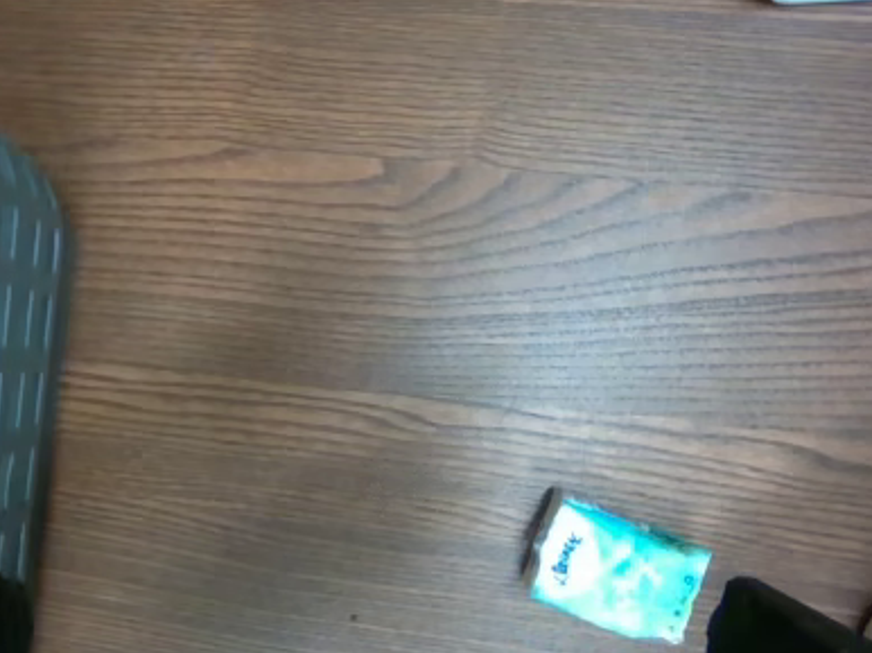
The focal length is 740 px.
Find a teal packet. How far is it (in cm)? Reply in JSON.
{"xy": [617, 572], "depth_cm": 34.3}
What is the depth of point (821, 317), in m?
0.366
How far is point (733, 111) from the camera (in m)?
0.373
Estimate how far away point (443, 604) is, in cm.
37.6
